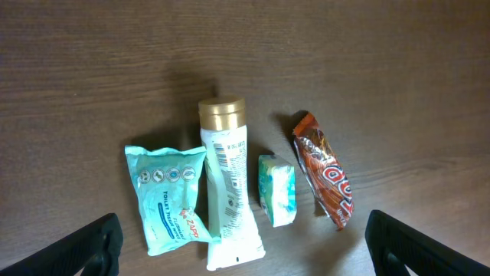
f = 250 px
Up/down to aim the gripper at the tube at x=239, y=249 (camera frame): down
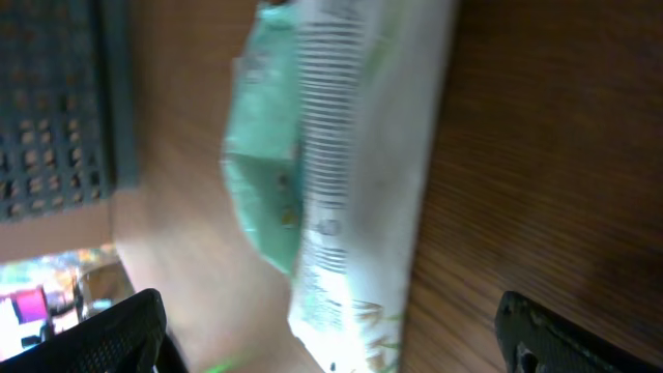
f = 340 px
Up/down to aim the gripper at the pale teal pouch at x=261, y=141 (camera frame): up
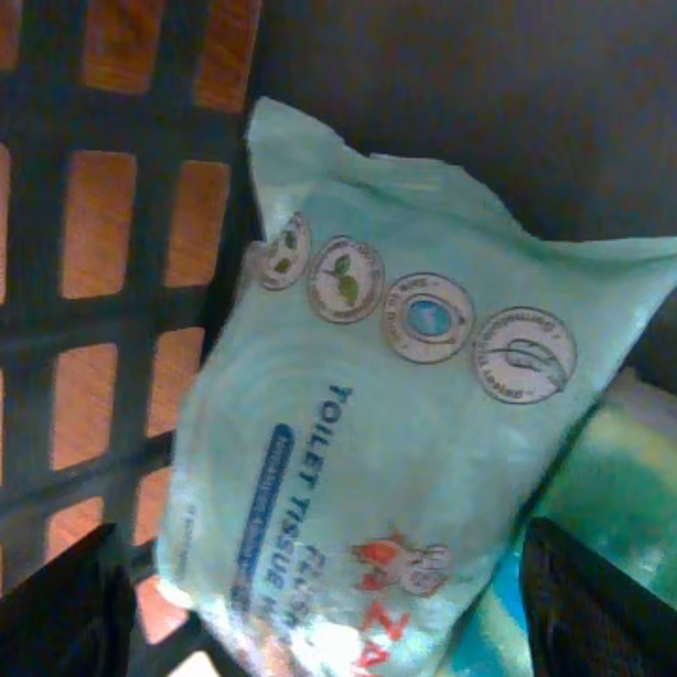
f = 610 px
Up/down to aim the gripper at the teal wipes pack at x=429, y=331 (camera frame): up
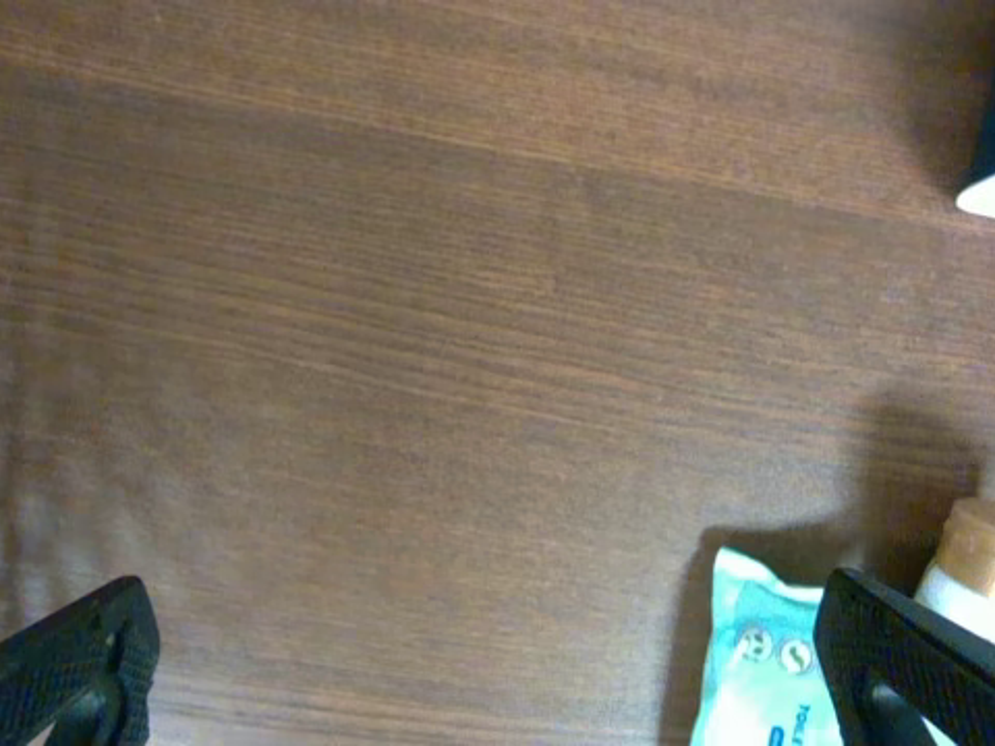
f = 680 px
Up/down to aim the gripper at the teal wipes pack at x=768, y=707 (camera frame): down
